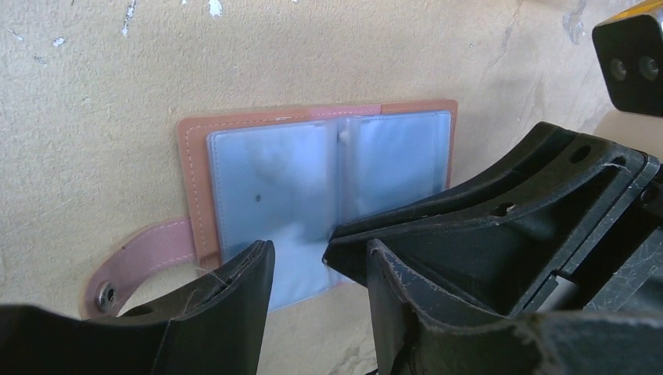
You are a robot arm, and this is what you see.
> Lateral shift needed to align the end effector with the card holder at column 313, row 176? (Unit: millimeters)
4mm to the left
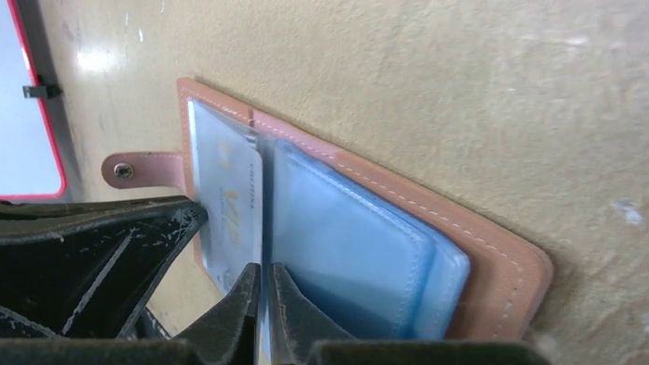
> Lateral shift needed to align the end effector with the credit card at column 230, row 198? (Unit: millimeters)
14mm to the left
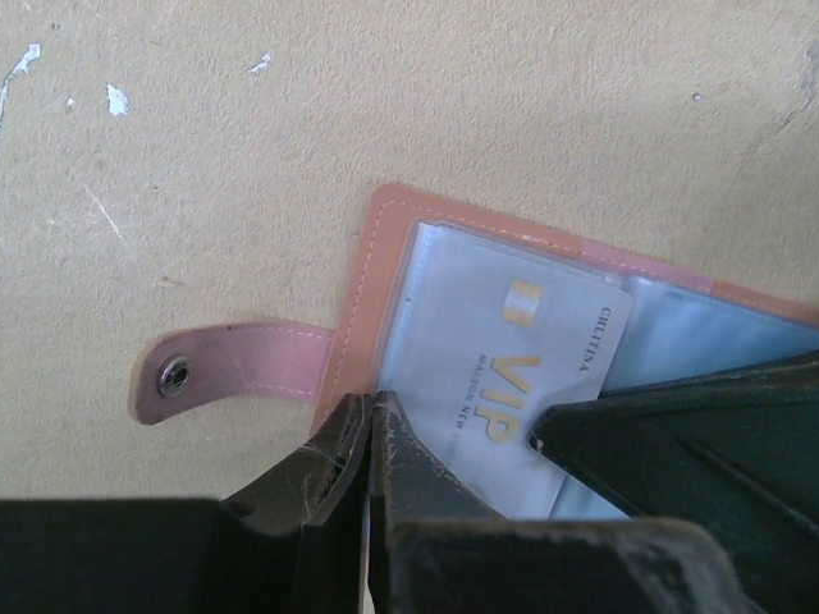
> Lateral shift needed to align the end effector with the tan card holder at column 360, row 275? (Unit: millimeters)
3mm to the left
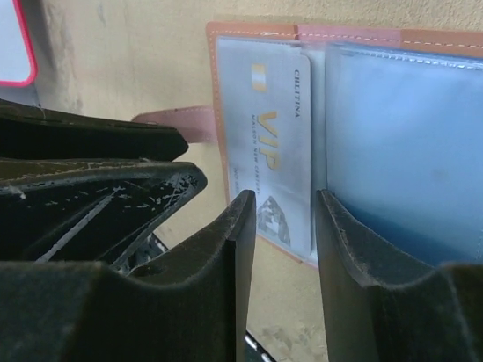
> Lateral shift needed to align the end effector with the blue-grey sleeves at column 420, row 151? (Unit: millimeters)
39mm to the right
